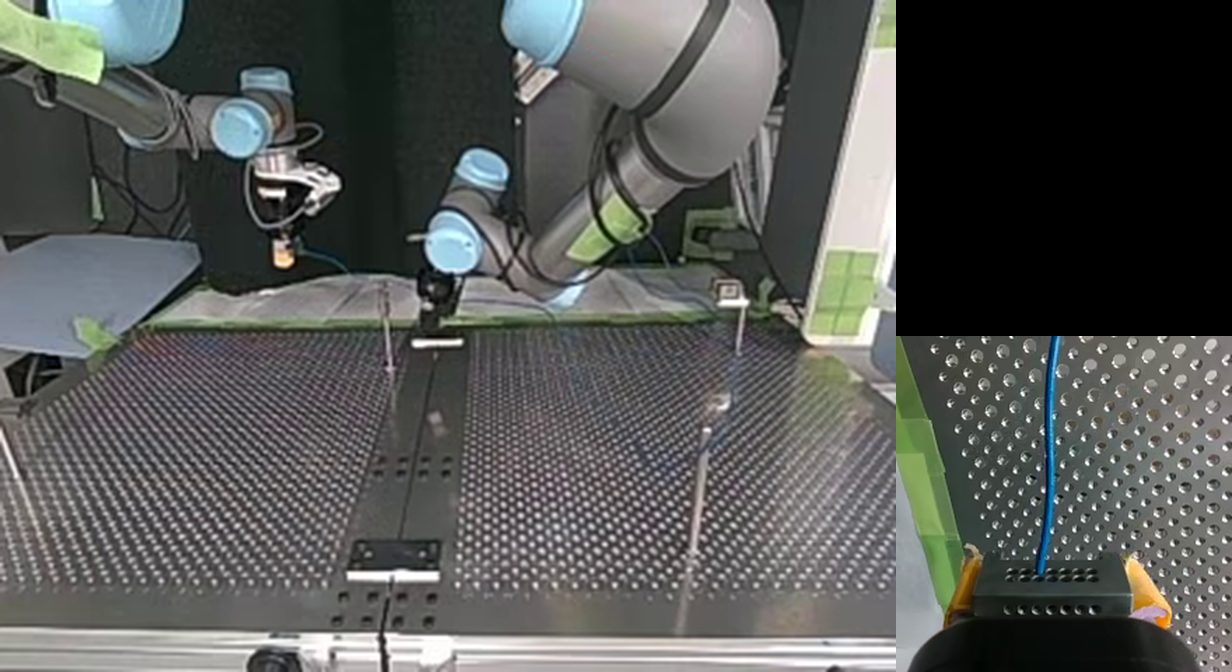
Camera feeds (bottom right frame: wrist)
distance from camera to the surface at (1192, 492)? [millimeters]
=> approx. 334 millimeters
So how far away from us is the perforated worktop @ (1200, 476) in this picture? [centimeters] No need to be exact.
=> approx. 33 centimeters
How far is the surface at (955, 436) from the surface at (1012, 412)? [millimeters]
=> approx. 53 millimeters
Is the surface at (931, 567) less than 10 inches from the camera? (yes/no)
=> no
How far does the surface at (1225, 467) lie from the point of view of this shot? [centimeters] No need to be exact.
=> approx. 32 centimeters
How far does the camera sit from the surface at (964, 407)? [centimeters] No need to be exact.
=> approx. 33 centimeters
